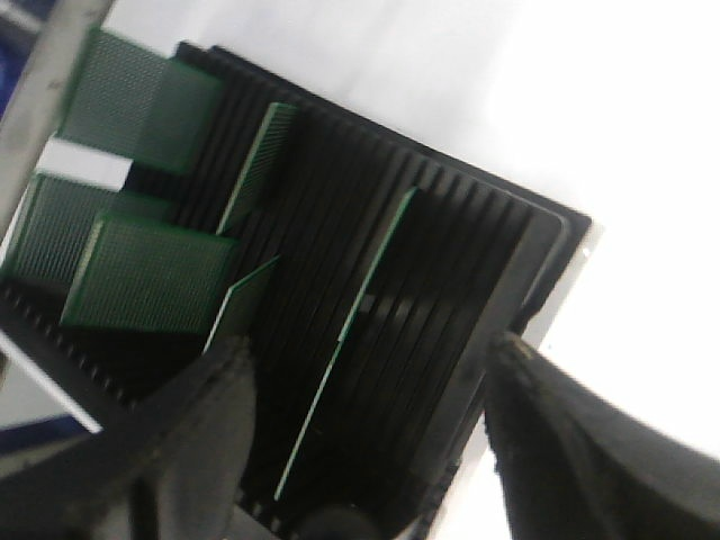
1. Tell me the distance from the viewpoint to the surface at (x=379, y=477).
26.9 centimetres
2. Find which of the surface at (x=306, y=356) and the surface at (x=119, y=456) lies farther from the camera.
The surface at (x=306, y=356)
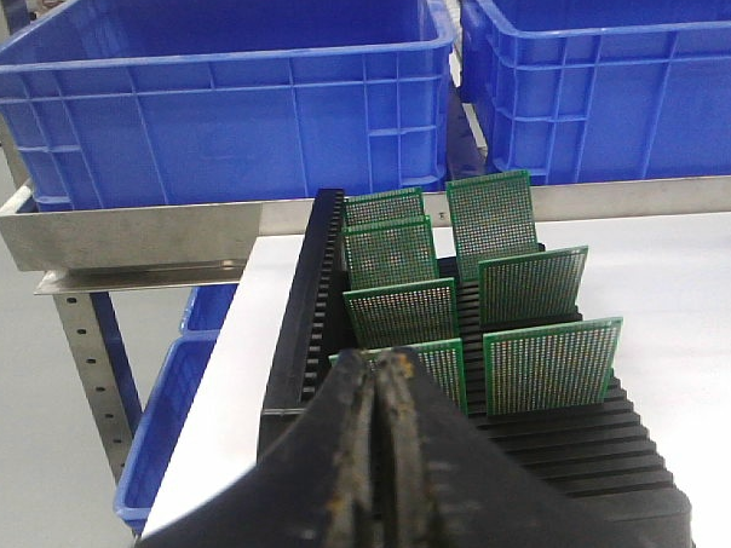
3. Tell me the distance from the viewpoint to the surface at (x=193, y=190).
58.2 centimetres
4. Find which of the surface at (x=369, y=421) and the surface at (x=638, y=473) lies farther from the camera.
The surface at (x=638, y=473)
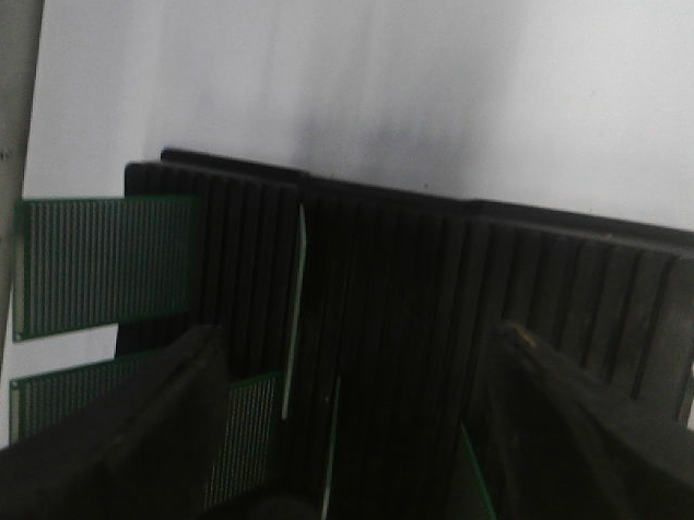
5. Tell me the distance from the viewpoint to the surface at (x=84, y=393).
24.1 centimetres
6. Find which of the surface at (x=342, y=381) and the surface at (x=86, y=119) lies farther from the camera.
The surface at (x=86, y=119)
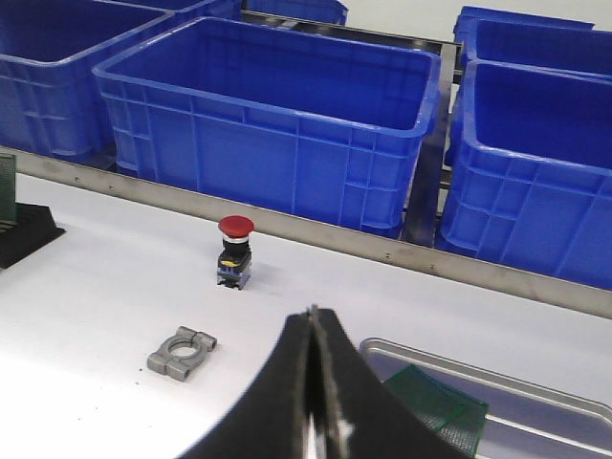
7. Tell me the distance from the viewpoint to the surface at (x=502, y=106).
76.9 centimetres
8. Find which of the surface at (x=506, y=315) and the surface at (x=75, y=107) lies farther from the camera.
The surface at (x=75, y=107)
